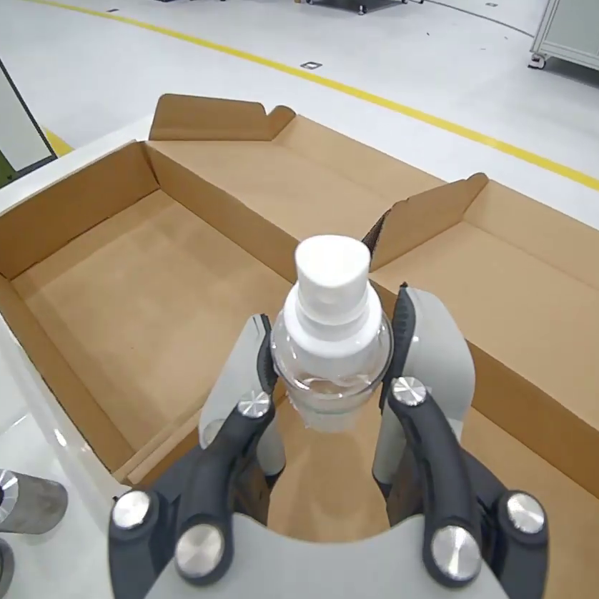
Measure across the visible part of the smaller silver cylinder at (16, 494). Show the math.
Real span ≈ 3.9 cm
Edge pixels: (14, 533), (18, 473)
Apparent span = sqrt((18 - 14)^2 + (533 - 473)^2) = 60 px
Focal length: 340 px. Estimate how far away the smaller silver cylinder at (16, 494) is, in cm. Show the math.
Distance = focal length * real span / apparent span = 340 * 3.9 / 60 = 22.1 cm
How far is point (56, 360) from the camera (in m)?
0.288
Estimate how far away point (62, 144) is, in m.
1.671
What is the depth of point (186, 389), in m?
0.297
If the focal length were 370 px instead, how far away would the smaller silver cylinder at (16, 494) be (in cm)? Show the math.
Distance = focal length * real span / apparent span = 370 * 3.9 / 60 = 24.1 cm
